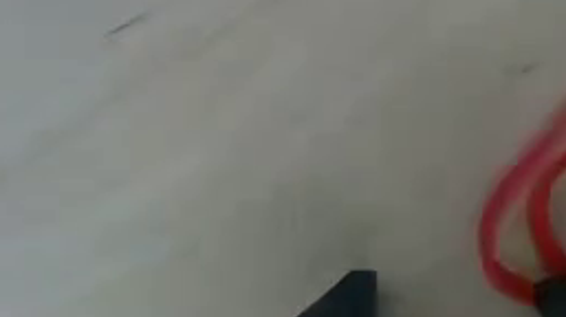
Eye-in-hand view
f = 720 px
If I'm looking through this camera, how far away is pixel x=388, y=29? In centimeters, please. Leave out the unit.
9.5
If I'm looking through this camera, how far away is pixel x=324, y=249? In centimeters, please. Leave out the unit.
9.9
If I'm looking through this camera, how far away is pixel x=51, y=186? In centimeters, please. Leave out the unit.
10.7
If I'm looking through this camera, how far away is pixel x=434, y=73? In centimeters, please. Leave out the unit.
9.4
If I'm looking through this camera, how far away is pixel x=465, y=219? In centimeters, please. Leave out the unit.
9.5
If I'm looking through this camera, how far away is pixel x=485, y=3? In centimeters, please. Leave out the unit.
9.2
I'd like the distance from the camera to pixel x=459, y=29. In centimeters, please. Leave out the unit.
9.3
